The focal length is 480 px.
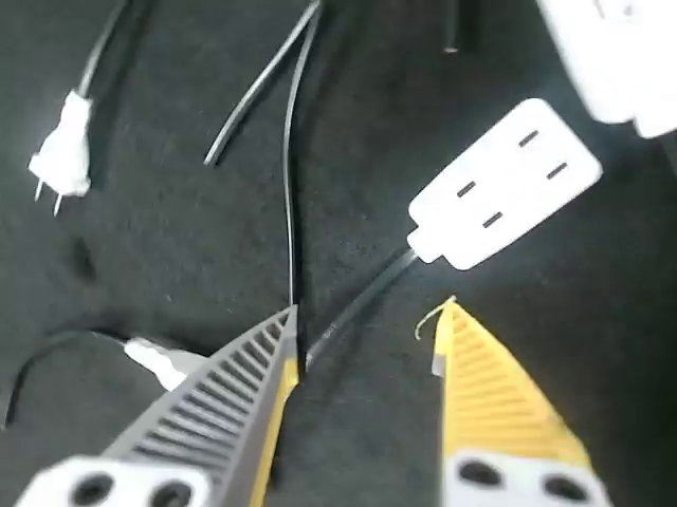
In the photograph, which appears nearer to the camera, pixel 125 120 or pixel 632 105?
pixel 632 105

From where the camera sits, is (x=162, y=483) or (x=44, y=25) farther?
(x=44, y=25)

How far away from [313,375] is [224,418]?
12.1 centimetres

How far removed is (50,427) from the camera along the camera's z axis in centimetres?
29.7

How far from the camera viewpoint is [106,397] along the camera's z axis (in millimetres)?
271

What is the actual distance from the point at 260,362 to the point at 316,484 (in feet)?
0.423

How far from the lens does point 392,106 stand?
18.5cm

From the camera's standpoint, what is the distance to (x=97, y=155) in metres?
0.252

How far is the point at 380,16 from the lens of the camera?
18.0 centimetres

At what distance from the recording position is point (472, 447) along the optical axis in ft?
0.282

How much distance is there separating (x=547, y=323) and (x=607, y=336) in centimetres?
1.9

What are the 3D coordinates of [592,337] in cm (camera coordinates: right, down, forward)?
(8.8, 2.8, 16.6)

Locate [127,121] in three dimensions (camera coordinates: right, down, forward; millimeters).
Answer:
(-105, -67, 240)

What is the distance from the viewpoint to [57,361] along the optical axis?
286 mm

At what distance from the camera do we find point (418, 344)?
0.626 feet

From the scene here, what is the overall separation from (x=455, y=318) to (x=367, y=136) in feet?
0.297

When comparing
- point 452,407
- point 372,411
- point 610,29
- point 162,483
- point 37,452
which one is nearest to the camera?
point 162,483

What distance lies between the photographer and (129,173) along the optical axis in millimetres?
243

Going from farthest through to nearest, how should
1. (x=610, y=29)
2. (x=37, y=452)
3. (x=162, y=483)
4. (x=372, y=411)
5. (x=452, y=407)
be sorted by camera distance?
(x=37, y=452)
(x=372, y=411)
(x=610, y=29)
(x=452, y=407)
(x=162, y=483)

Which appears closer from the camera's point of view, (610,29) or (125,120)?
(610,29)

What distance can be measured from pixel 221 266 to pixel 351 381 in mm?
81

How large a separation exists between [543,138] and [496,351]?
0.079 metres

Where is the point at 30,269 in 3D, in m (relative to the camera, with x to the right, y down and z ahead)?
(-0.185, 0.008, 0.288)
